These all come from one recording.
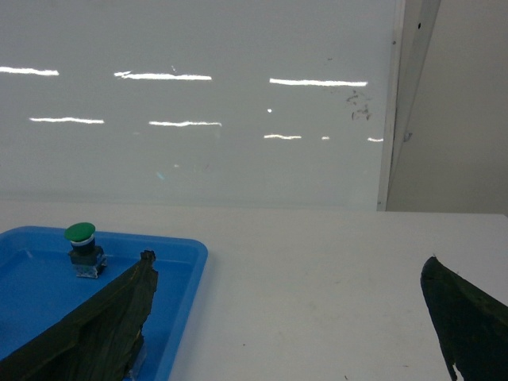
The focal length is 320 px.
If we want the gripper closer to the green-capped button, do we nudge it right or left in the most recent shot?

Left.

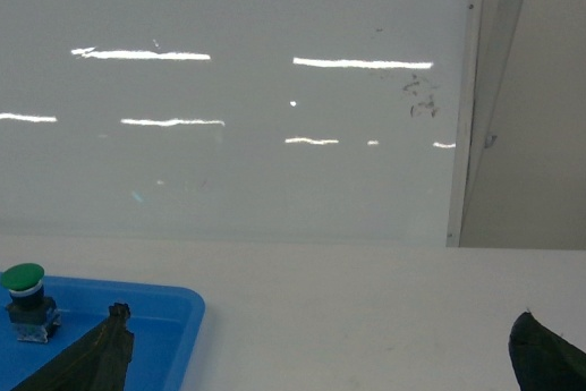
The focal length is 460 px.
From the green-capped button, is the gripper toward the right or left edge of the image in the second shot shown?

Right.

